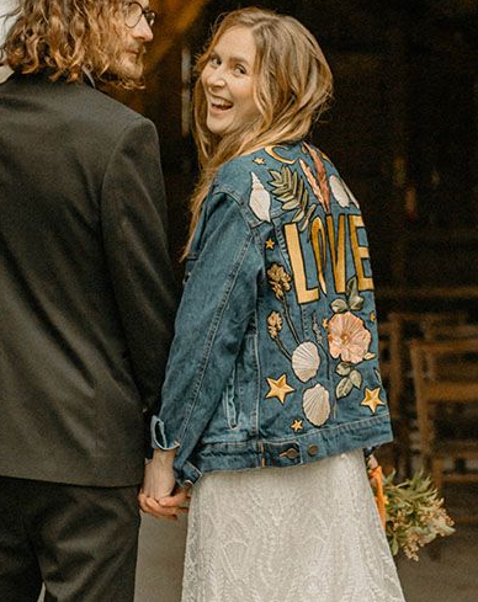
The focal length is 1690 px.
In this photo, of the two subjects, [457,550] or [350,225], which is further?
[457,550]

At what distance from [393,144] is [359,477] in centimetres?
1068

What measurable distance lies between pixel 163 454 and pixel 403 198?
10.7 m

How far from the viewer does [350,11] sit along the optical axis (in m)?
13.2

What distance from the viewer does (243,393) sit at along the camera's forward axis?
9.27ft

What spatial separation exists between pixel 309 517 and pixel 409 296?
406 inches

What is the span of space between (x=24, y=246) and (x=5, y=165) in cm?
14

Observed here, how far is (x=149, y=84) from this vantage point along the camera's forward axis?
13.2m

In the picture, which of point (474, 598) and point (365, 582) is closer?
point (365, 582)

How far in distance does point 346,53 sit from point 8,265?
10.6 metres

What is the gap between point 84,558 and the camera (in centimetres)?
294

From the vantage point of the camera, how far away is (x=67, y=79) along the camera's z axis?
2.95m

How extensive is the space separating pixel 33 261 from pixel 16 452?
12.9 inches

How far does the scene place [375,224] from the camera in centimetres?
1339

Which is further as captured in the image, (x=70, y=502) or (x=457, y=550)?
(x=457, y=550)

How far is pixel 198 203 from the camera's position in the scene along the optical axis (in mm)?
2905

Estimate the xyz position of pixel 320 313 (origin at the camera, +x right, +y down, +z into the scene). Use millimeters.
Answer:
(138, 21, 2852)

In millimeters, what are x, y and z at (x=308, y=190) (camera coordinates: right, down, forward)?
(116, -183, 2839)

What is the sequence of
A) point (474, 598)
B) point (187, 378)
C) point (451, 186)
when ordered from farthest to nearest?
point (451, 186), point (474, 598), point (187, 378)

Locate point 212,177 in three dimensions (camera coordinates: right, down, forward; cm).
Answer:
(-4, -21, 287)

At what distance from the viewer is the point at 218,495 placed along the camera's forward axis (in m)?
2.86

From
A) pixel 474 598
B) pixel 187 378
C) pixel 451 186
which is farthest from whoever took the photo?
pixel 451 186

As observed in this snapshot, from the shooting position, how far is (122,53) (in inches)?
118
